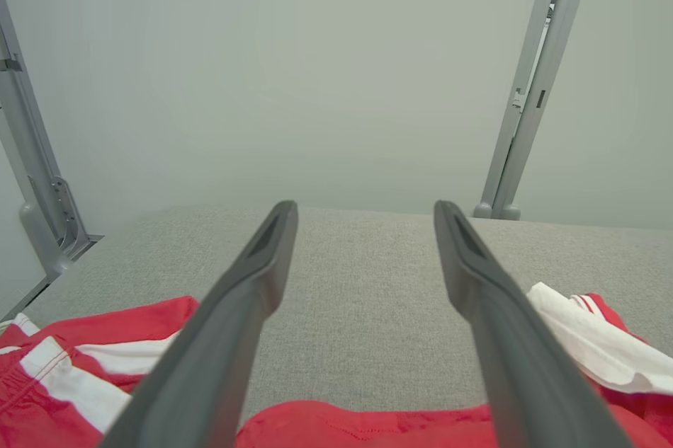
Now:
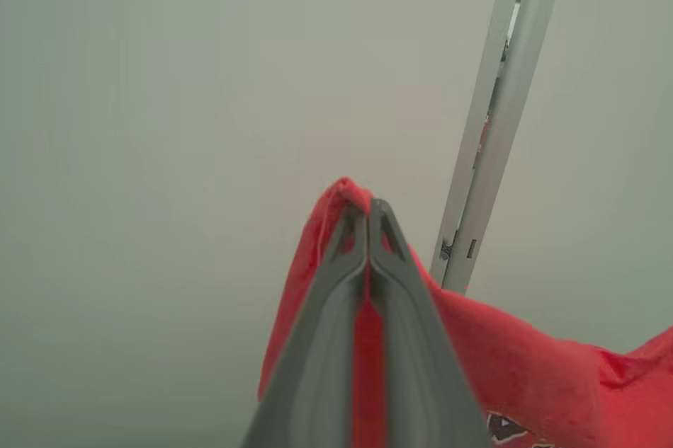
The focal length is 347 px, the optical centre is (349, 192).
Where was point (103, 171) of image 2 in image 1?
[274, 17]
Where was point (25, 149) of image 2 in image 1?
[230, 4]
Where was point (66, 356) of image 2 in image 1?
[249, 155]
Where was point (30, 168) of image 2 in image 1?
[233, 17]
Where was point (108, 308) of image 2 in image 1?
[275, 119]
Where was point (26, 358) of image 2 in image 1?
[226, 156]
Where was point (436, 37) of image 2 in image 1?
out of view
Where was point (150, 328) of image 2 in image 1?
[300, 135]
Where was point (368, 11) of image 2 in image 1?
out of view
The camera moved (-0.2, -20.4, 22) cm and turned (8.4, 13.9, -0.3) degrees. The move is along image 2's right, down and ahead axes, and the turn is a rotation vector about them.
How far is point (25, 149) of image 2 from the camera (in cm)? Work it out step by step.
Same point in image 1: (230, 4)
Lens distortion: too large to triangulate
Depth ≈ 36.7 cm
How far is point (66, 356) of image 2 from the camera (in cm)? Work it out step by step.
Same point in image 1: (249, 155)
Lens distortion: too large to triangulate
Depth ≈ 46.1 cm
